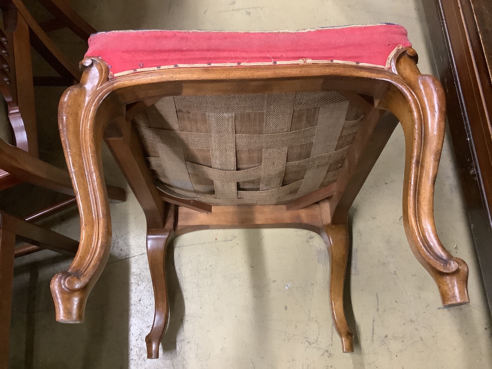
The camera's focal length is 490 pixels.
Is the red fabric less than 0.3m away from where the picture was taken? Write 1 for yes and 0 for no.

0

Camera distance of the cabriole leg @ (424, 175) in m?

Maybe 0.643m.

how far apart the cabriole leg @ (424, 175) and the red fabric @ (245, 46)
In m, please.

The distance is about 0.292m.

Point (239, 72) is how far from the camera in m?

Roughly 0.629m.

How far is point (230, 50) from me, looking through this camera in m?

I'd say 0.644m.

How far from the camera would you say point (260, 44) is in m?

I'd estimate 0.648m.

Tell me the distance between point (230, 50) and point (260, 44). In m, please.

Roughly 0.041m in a straight line.

